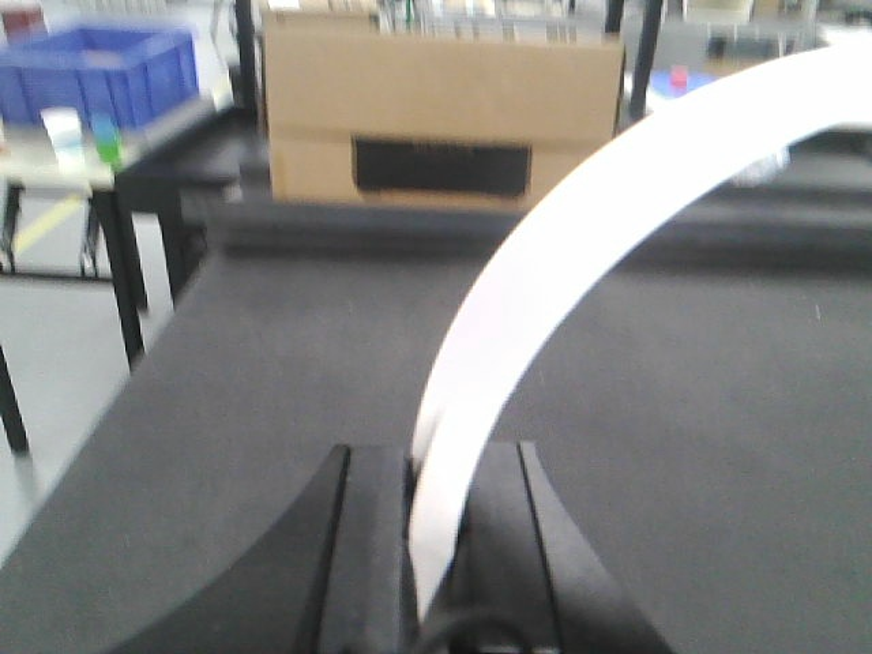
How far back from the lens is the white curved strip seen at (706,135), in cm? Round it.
Approximately 9 centimeters.
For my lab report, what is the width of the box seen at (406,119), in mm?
214 millimeters wide.
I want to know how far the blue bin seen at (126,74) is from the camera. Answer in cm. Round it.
Somewhere near 141 centimeters.
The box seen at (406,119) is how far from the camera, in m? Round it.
About 0.89 meters from the camera.
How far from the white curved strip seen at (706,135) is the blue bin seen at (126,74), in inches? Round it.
Around 61 inches.
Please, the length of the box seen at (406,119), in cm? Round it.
around 45 centimeters
